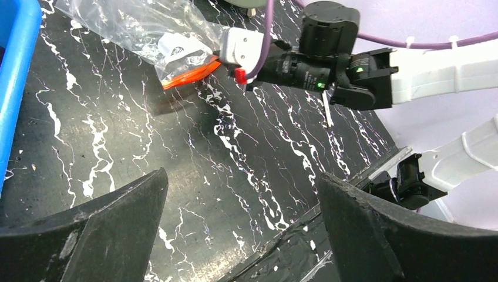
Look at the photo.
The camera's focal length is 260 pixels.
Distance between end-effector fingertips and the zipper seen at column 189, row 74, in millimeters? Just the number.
303
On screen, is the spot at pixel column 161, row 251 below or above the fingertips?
below
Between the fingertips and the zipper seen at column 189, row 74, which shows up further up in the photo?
the zipper seen at column 189, row 74
